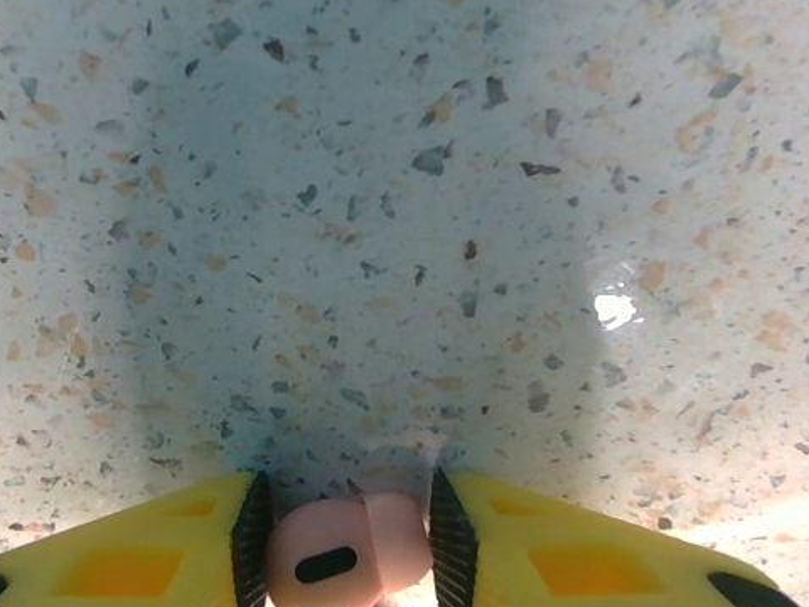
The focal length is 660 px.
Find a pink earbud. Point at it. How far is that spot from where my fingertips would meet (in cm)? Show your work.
Where the fingertips would meet: at (350, 506), depth: about 9.3 cm
Pink earbud: at (348, 560), depth: about 8.5 cm
Ahead = object depth - fingertip depth = 8.5 - 9.3 = -0.8 cm
Right of the fingertips: about 0.0 cm
Down from the fingertips: about 0.4 cm
Straight-line distance = sqrt(ahead^2 + right^2 + down^2) = sqrt((-0.8)^2 + 0.0^2 + 0.4^2) = 0.9 cm
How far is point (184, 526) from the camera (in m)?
0.07
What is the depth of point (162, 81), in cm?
7.3
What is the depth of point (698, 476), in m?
0.09
